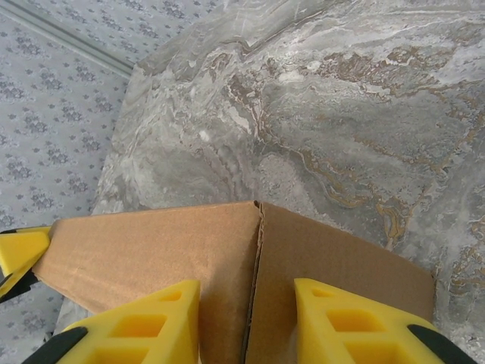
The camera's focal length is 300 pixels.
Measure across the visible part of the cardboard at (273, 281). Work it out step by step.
Physical size ≈ 25.7 cm
Edges: (53, 286), (432, 279)
Size in pixels = √((432 − 53)² + (286 − 279)²) = 379 px
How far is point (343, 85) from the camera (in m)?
0.278
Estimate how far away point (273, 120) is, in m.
0.335
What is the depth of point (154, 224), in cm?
13.6
